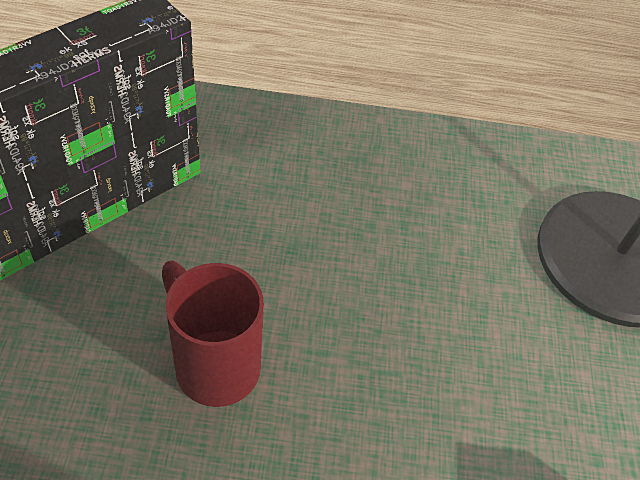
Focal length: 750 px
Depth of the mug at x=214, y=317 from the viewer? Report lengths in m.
0.62 meters
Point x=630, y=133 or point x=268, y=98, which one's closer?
point x=268, y=98
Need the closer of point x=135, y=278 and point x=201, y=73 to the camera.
point x=135, y=278
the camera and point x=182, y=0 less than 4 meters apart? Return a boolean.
true
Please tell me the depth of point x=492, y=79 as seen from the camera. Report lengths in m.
2.23 meters
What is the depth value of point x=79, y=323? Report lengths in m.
0.64 meters
